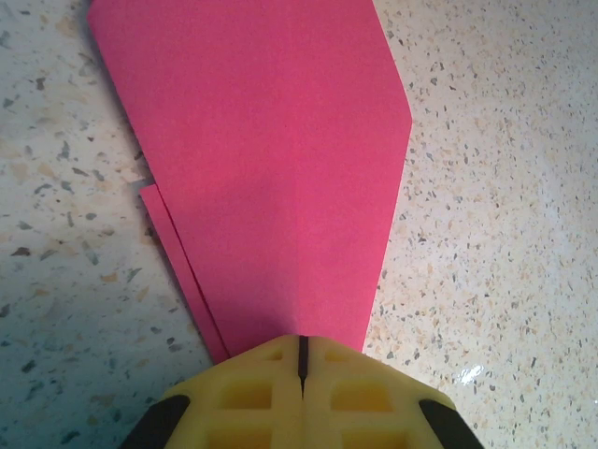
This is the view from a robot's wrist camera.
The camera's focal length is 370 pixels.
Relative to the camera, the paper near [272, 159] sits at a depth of 9.7 cm.
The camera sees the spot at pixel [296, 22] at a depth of 10.8 cm.
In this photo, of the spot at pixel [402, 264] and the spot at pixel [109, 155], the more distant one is the spot at pixel [402, 264].
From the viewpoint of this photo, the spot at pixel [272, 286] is 9.2 cm away.
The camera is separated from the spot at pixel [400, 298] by 12.1 cm.
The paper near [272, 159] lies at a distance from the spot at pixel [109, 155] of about 3.9 cm.
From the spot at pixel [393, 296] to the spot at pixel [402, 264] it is 1.1 cm.
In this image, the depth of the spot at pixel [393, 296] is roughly 12.0 cm.
